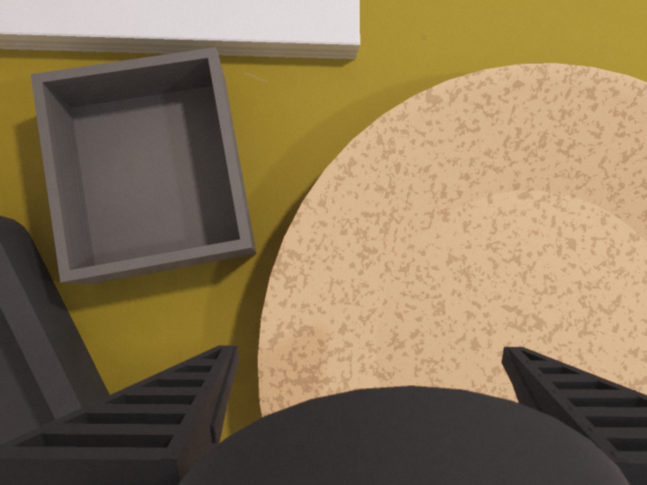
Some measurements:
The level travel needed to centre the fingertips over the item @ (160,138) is 4in.
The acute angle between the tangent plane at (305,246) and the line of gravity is 61°.
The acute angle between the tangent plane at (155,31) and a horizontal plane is 1°.
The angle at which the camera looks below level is 83°.
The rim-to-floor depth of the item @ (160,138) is 1in.
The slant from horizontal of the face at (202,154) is 0°.
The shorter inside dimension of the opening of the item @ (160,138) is 2in.
